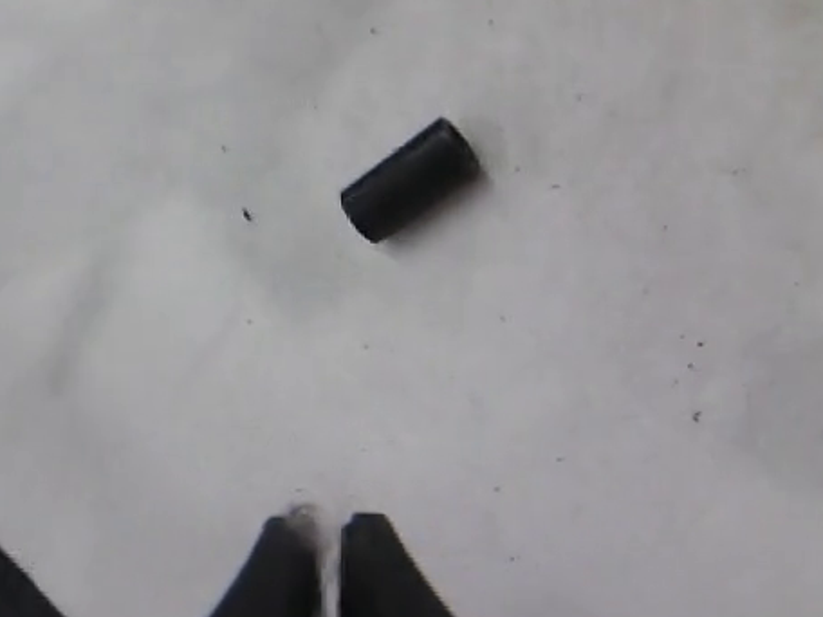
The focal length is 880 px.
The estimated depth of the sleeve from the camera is 21 centimeters.
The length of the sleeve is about 3 centimeters.
